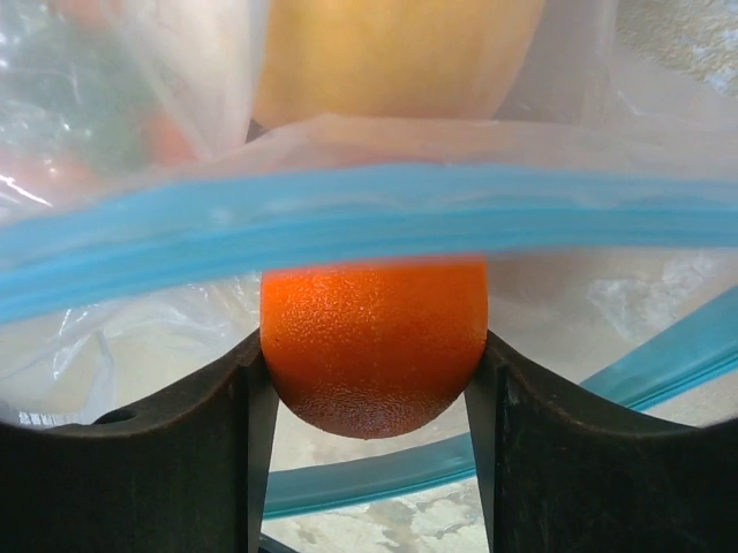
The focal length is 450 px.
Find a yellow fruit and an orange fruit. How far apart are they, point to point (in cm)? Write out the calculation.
Yellow fruit: pixel (396, 58), depth ≈ 13.5 cm
Orange fruit: pixel (373, 346), depth ≈ 10.2 cm
Gap across the image ≈ 8.2 cm
Depth gap = 13.5 - 10.2 = 3.3 cm
Total distance = sqrt(gap across the image^2 + depth gap^2) = sqrt(8.2^2 + 3.3^2) = 8.8 cm
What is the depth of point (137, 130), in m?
0.182
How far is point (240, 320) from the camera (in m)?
0.211
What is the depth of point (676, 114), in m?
0.121
